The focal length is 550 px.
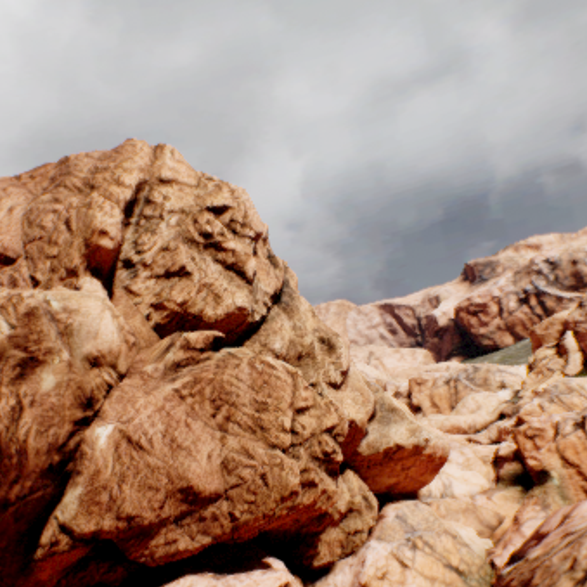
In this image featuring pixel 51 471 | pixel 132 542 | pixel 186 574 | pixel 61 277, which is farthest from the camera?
pixel 61 277

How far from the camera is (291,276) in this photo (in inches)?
1447

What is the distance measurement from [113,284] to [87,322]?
5.17 meters

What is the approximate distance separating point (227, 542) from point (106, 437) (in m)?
8.60

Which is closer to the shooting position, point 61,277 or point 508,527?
point 61,277

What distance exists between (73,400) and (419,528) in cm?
2020

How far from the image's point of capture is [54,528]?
69.4ft

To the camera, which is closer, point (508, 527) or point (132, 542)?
point (132, 542)

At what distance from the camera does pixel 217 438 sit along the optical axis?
2370 centimetres

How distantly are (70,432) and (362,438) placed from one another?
53.0ft

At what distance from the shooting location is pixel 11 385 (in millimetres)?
19430

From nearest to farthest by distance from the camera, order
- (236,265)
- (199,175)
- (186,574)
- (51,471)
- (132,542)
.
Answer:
(51,471)
(132,542)
(186,574)
(236,265)
(199,175)

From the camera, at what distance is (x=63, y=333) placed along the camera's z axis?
22.7 m

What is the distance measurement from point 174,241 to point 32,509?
15.3 m

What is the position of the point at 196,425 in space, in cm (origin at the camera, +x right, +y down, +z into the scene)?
(-431, 589, 2375)

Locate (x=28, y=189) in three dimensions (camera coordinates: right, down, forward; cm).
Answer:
(-1497, -564, 3174)

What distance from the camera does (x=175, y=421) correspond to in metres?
23.3

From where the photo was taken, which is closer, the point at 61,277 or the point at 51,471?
the point at 51,471

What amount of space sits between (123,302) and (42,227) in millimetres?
5449

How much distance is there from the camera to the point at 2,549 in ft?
64.0

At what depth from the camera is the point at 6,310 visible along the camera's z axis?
66.1 feet

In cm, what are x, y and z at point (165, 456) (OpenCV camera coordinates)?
(-541, 689, 2239)

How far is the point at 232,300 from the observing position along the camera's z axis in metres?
29.5
